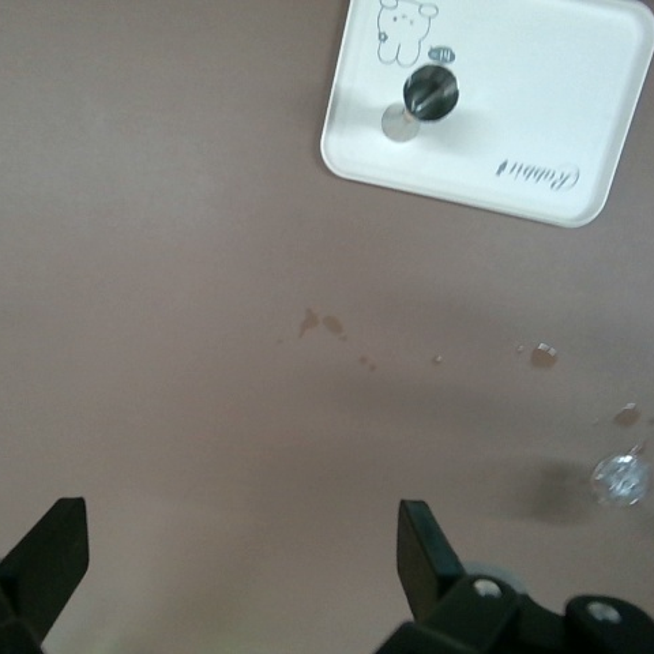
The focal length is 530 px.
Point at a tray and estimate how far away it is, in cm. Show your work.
Position in the image: (515, 123)
Edges: (338, 57), (631, 120)
Size in pixels = sqrt((631 - 338)^2 + (120 - 57)^2) = 300 px
Actual size ≈ 31.1 cm
Distance from the camera = focal length * actual size / size in pixels = 530 * 31.1 / 300 = 54.9 cm
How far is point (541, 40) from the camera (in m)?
0.532
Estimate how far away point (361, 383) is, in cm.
60.6
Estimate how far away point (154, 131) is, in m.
0.560
